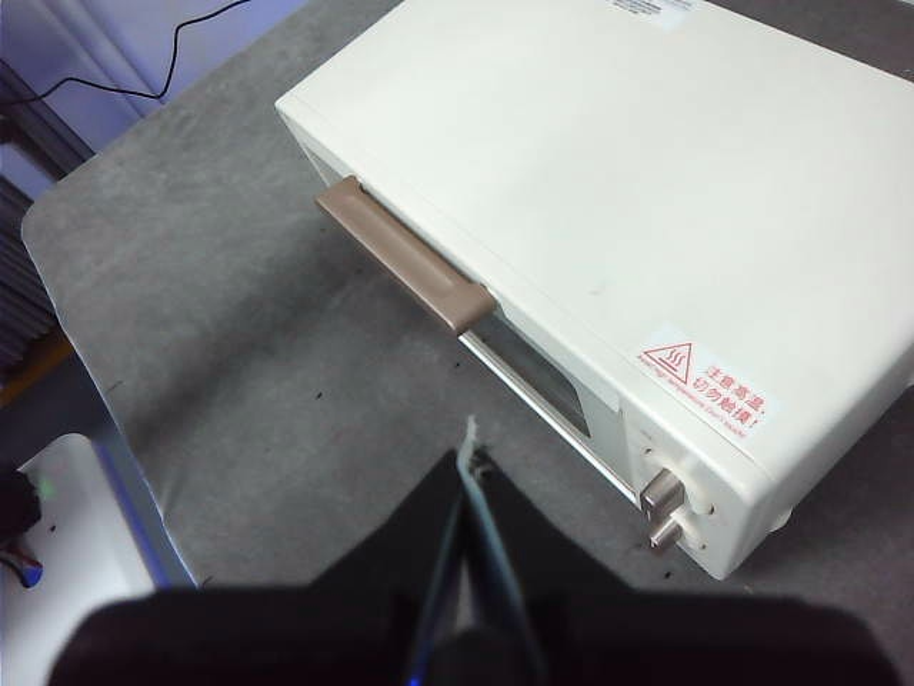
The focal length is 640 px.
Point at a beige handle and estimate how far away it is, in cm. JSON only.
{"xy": [459, 300], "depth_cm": 31.4}
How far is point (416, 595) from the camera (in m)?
0.074
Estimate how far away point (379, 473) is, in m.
0.489
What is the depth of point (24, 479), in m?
0.552
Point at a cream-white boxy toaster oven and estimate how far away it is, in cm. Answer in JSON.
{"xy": [651, 196], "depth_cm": 29.8}
